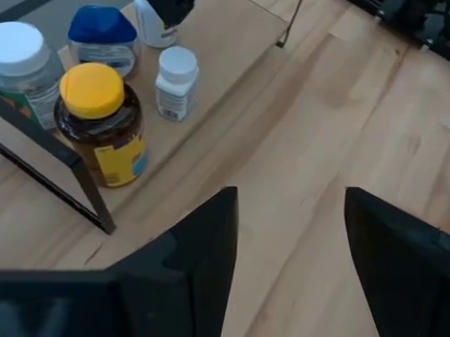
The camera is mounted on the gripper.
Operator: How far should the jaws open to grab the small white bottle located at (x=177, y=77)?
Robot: Close to 43 mm.
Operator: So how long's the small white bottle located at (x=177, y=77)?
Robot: Roughly 88 mm.
